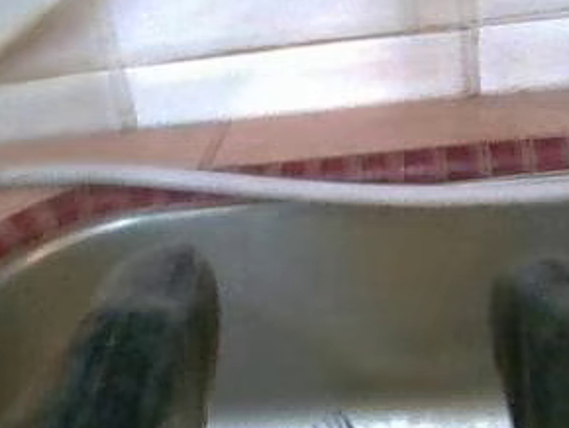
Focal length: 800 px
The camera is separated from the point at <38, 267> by 13.9 in.
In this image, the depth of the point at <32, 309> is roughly 13.8 in.
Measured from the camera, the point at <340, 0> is 15.7 in away.
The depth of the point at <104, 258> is 14.5 in.
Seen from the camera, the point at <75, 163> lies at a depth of 15.2 in.
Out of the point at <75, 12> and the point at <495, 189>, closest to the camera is the point at <495, 189>.
